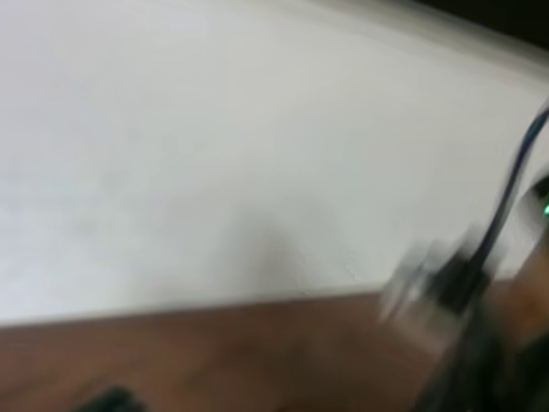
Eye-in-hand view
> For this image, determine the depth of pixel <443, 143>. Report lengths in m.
Approximately 0.669 meters.
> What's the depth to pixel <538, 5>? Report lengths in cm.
Its depth is about 65.9 centimeters.
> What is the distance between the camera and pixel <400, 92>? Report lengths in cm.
Maybe 58.4 centimeters.
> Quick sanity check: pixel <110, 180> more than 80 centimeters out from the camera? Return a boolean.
False
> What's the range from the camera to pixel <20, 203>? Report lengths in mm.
About 486 millimeters.
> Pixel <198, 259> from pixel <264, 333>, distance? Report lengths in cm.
My estimate is 11.9 centimeters.
